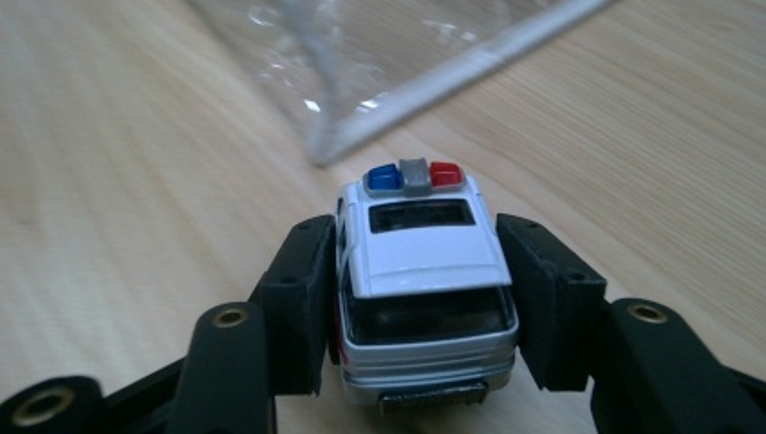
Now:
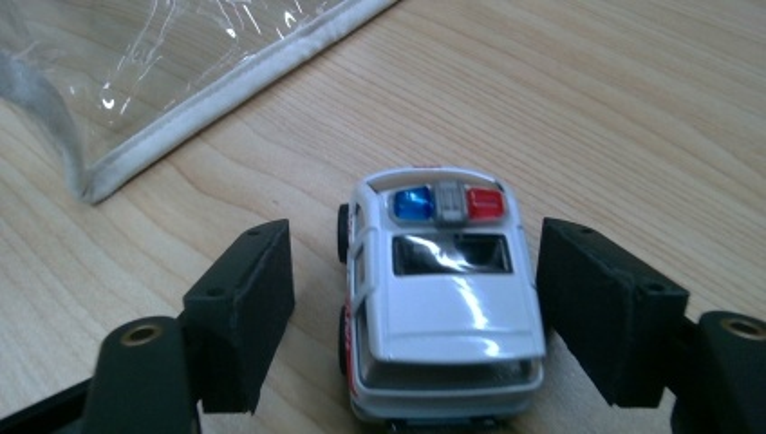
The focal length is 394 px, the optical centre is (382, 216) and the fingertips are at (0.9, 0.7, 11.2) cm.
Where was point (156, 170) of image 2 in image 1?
[370, 148]
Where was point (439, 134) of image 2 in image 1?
[605, 149]
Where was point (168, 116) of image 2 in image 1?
[384, 105]
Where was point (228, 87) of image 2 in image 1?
[429, 87]
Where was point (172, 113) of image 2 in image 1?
[387, 101]
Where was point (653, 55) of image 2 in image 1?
out of view
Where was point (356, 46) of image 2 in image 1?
[528, 66]
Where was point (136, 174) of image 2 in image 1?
[355, 148]
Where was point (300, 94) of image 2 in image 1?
[483, 101]
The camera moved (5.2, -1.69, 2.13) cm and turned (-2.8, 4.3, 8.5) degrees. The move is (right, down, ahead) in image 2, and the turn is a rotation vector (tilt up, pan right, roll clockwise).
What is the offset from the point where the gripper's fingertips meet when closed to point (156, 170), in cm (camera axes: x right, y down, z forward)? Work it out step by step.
Match in image 1: (370, 148)
Lens distortion: small
Corrected for the turn = (370, 148) rotated by (2.8, -4.3, -8.5) degrees = (329, 132)
Parallax in x = 329 - 156 = 173 px
Pixels from centre = 329 - 382 = -53 px
Depth = (focal length * move right - pixels from centre * move ahead) / parallax = (394 * 5.2 - (-53) * 2.13) / 173 = (2048.8 - (-112.89)) / 173 = 2161.69 / 173 = 12.5 cm
Right of the camera = (x - centre x) * depth / focal length = (156 - 382) * 12.5 / 394 = -7.2 cm
Down from the camera = (y - centre y) * depth / focal length = (170 - 216) * 12.5 / 394 = -1.5 cm
From the fingertips = (right, down, depth) - fingertips = (-7.2, -1.5, 12.5) - (0.9, 0.7, 11.2) = (-8.1, -2.2, 1.3) cm
Would closing now pinch that exact spot? no
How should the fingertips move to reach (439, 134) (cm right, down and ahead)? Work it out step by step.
Match in image 1: (605, 149)
Lens distortion: small
Corrected for the turn = (605, 149) rotated by (2.8, -4.3, -8.5) degrees = (557, 103)
Parallax in x = 557 - 439 = 118 px
Pixels from centre = 557 - 382 = 175 px
Depth = (focal length * move right - pixels from centre * move ahead) / parallax = (394 * 5.2 - 175 * 2.13) / 118 = (2048.8 - 372.75) / 118 = 1676.05 / 118 = 14.2 cm
Right of the camera = (x - centre x) * depth / focal length = (439 - 382) * 14.2 / 394 = 2.1 cm
Down from the camera = (y - centre y) * depth / focal length = (134 - 216) * 14.2 / 394 = -3.0 cm
From the fingertips = (right, down, depth) - fingertips = (2.1, -3.0, 14.2) - (0.9, 0.7, 11.2) = (1.2, -3.7, 3.0) cm
Would closing now pinch that exact spot? no
